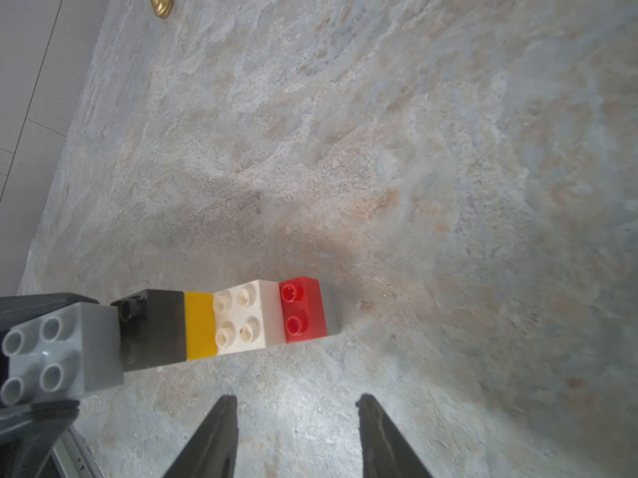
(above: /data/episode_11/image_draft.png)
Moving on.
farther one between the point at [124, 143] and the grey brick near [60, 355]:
The point at [124, 143].
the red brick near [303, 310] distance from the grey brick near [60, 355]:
11cm.
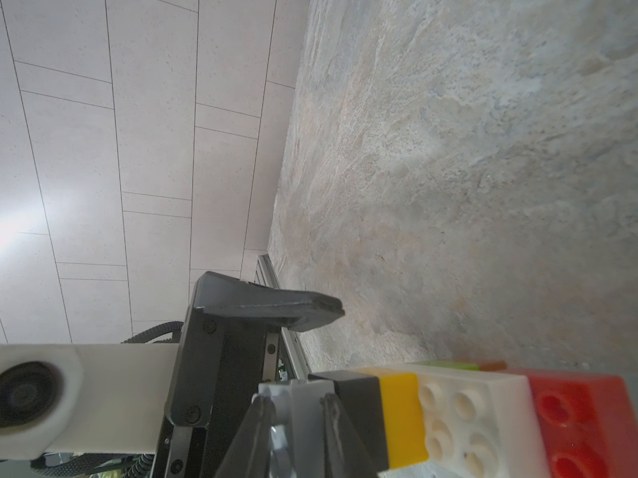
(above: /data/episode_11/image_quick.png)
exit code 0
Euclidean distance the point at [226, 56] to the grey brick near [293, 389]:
57cm.
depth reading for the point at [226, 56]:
50cm.
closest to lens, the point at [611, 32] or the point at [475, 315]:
The point at [611, 32].
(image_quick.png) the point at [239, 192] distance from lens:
60cm.
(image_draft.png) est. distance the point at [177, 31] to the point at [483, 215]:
40cm.
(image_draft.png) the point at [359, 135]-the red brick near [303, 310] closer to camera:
The red brick near [303, 310].
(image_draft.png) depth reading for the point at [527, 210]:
14cm.
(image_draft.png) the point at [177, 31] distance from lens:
33cm.
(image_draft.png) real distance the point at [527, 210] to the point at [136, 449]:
35cm.
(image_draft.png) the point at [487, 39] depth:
17cm.
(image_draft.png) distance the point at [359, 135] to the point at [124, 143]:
34cm.
